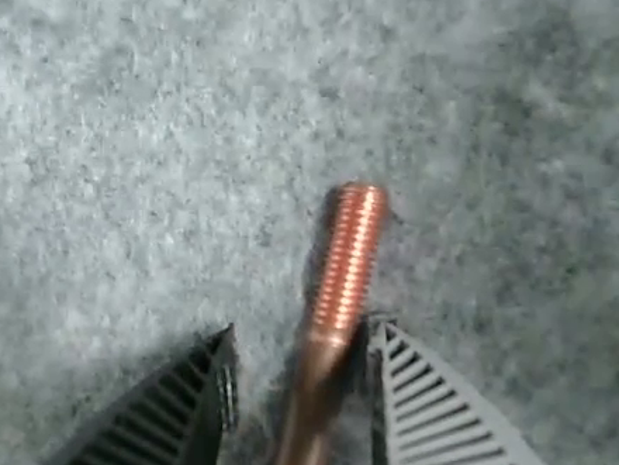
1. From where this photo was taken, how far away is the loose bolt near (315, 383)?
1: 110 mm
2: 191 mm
1
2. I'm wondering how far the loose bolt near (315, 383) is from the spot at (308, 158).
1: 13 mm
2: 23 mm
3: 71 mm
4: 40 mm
4
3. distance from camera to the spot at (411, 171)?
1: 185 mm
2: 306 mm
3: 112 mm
3
